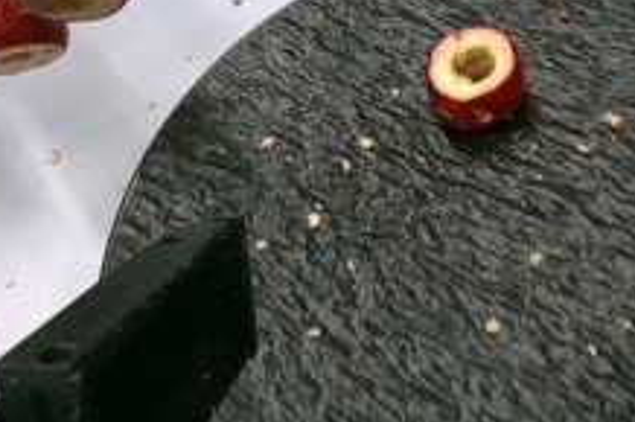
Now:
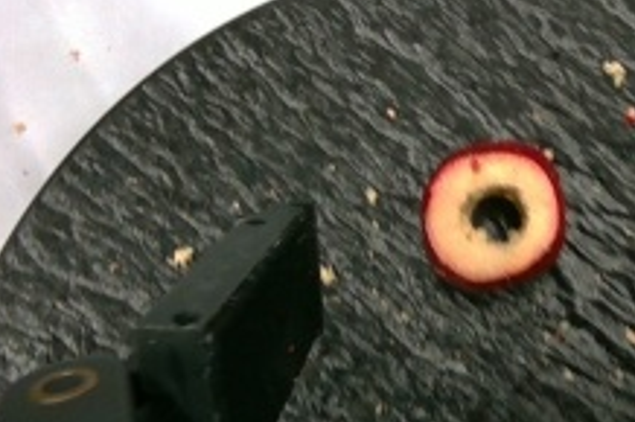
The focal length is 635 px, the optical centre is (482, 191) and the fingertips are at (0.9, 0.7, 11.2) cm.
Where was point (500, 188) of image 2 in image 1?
[475, 48]
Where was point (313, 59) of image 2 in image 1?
[347, 14]
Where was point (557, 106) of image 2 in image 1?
[513, 20]
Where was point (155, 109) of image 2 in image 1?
[245, 55]
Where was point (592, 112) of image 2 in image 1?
[537, 20]
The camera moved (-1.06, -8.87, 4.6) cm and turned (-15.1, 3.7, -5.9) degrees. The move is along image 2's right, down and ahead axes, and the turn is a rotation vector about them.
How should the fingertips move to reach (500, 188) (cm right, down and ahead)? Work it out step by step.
In image 1: (475, 48)
Lens distortion: small
Corrected for the turn = (475, 48) rotated by (15.1, -3.7, 5.9) degrees = (456, -146)
Disparity in y = -146 - 188 = -334 px
Pixels from centre = -146 - 191 = -337 px
Depth = (focal length × move down - pixels from centre × move ahead) / disparity = (635 × (-8.87) - (-337) × 4.6) / (-334) = (-5632.45 - (-1550.2)) / (-334) = -4082.25 / (-334) = 12.2 cm
Right of the camera = (x - centre x) × depth / focal length = (500 - 482) × 12.2 / 635 = 0.3 cm
Down from the camera = (y - centre y) × depth / focal length = (188 - 191) × 12.2 / 635 = -0.1 cm
Offset = (right, down, depth) - fingertips = (0.3, -0.1, 12.2) - (0.9, 0.7, 11.2) = (-0.6, -0.8, 1.0) cm
Between the fingers? maybe
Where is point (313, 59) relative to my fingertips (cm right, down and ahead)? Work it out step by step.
In image 1: (347, 14)
Lens distortion: small
Corrected for the turn = (347, 14) rotated by (15.1, -3.7, 5.9) degrees = (315, -208)
Disparity in y = -208 - 59 = -267 px
Pixels from centre = -208 - 191 = -399 px
Depth = (focal length × move down - pixels from centre × move ahead) / disparity = (635 × (-8.87) - (-399) × 4.6) / (-267) = (-5632.45 - (-1835.4)) / (-267) = -3797.05 / (-267) = 14.2 cm
Right of the camera = (x - centre x) × depth / focal length = (313 - 482) × 14.2 / 635 = -3.8 cm
Down from the camera = (y - centre y) × depth / focal length = (59 - 191) × 14.2 / 635 = -3.0 cm
Offset = (right, down, depth) - fingertips = (-3.8, -3.0, 14.2) - (0.9, 0.7, 11.2) = (-4.7, -3.7, 3.0) cm
Between the fingers? no
